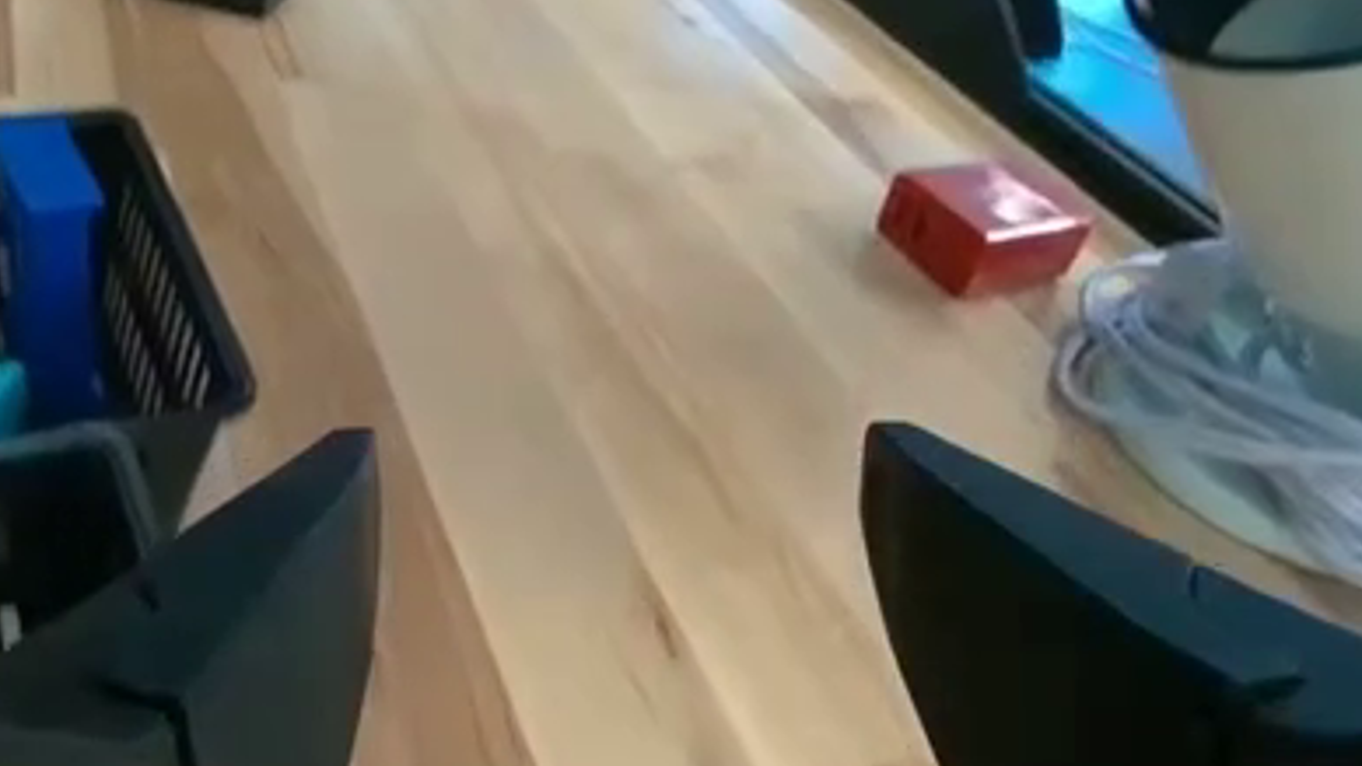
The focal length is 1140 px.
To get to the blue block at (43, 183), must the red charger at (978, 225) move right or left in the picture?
left
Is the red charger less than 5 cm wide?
no
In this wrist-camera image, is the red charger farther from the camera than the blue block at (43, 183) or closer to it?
farther
